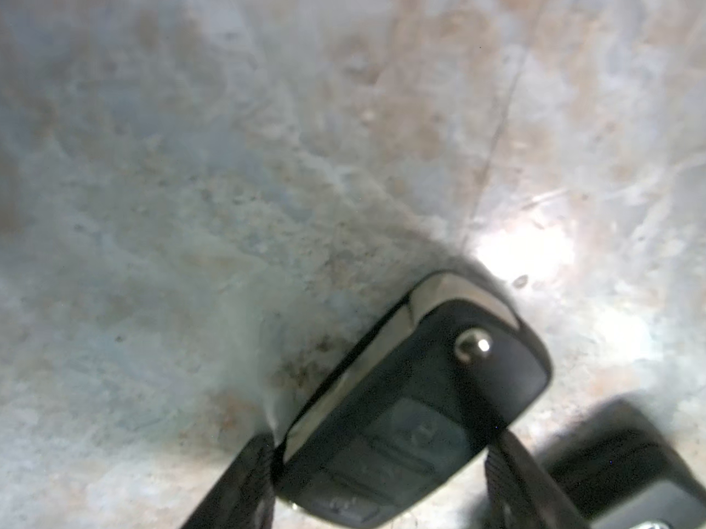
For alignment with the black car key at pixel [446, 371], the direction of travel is right.
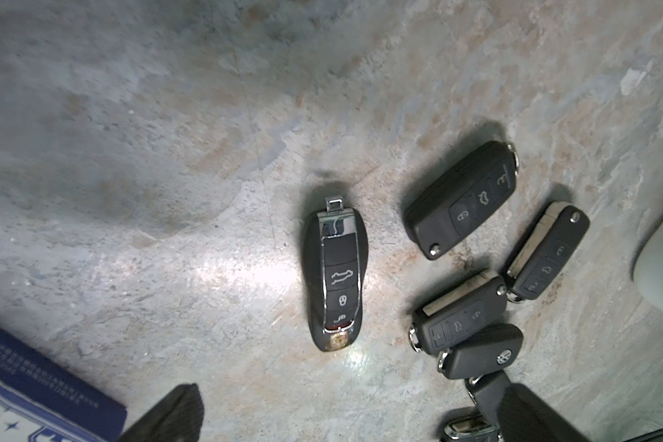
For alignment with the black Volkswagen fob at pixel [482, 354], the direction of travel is right.
